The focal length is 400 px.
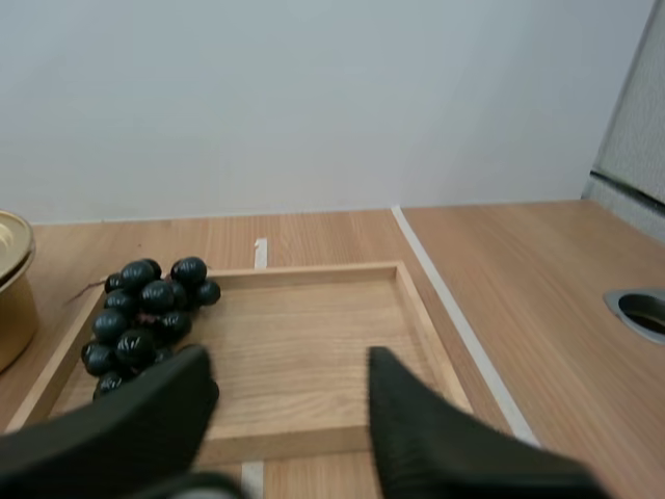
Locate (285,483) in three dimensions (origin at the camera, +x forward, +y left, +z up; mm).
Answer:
(220, 27, -127)

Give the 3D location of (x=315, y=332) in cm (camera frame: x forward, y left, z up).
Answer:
(30.9, 1.5, -6.0)

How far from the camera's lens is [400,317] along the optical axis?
0.324 meters

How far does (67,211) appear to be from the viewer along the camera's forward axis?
0.460 m

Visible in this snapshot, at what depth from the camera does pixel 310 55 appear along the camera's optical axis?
408mm

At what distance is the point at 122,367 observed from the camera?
0.232m

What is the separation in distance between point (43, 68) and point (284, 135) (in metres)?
0.237

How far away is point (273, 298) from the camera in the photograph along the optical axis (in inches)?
13.41

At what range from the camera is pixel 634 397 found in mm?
271

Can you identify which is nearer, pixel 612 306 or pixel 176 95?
pixel 612 306

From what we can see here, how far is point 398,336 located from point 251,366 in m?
0.110

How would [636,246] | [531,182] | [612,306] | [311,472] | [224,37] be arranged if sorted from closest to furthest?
1. [311,472]
2. [612,306]
3. [224,37]
4. [636,246]
5. [531,182]

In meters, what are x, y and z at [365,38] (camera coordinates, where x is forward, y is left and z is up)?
(0.405, -0.030, 0.217)

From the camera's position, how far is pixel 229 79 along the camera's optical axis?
40.9 centimetres

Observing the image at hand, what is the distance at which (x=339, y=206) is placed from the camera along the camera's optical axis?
49.8 cm

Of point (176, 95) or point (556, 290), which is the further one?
point (176, 95)

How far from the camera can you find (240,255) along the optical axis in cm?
41.5

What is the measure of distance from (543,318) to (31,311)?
0.409 m

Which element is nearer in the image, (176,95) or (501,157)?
(176,95)

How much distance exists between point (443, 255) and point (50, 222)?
0.448 metres

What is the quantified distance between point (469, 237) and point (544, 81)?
197mm

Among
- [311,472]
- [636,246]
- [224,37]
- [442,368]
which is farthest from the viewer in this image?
[636,246]

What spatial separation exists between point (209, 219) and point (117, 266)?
11.8cm
